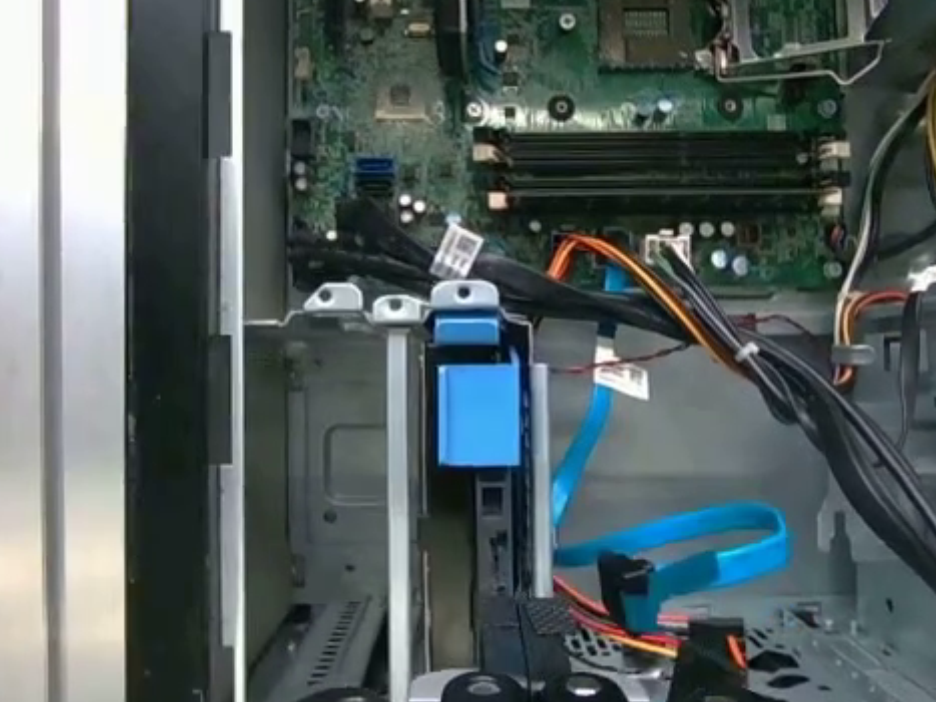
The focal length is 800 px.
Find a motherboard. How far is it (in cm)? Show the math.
Pixel: (560, 37)
Edge pixels: (291, 60), (832, 66)
Size in pixels = sqrt((832 - 291)^2 + (66 - 60)^2) = 541 px
Real size: about 23.4 cm
Distance from the camera = focal length * real size / size in pixels = 800 * 23.4 / 541 = 34.6 cm
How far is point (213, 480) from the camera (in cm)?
19.3
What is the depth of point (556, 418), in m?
0.362
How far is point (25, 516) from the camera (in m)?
0.363
